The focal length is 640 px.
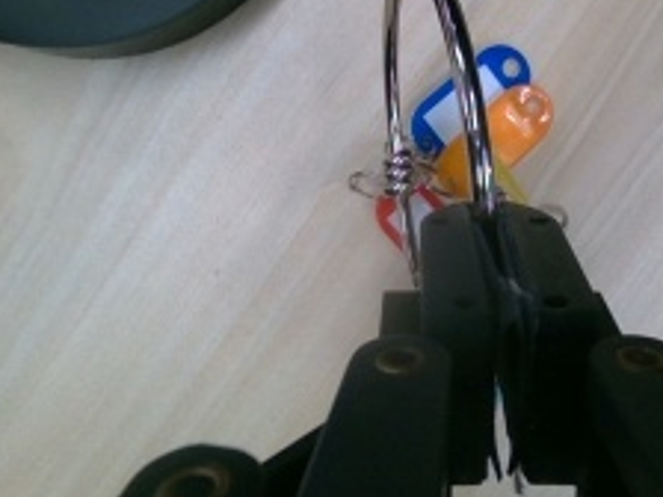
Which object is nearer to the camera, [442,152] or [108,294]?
[442,152]

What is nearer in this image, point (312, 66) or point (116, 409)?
point (312, 66)

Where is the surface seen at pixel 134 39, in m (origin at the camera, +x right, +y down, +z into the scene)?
(-0.058, -0.062, 0.197)

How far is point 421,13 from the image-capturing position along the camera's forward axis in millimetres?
214

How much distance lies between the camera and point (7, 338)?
240 millimetres

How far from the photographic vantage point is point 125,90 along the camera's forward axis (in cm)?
22.3

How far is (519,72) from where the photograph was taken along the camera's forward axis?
0.668ft

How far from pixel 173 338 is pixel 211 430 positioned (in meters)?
0.037

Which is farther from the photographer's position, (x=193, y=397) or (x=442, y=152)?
(x=193, y=397)

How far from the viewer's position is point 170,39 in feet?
0.696

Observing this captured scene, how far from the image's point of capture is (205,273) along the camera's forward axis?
23.3 centimetres

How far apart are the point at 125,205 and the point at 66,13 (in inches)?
2.57

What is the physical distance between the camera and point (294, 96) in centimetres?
22.1

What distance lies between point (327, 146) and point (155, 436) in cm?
12.1

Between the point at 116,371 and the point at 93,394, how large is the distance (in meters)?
0.012

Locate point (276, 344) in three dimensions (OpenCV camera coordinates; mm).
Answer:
(-18, 34, 237)

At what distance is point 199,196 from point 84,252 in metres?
0.044

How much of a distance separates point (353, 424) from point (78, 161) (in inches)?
7.60

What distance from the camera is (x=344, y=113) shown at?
221 mm

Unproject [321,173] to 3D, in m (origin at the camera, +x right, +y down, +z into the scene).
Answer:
(-0.003, -0.026, 0.225)

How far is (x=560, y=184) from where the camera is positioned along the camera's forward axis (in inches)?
8.72
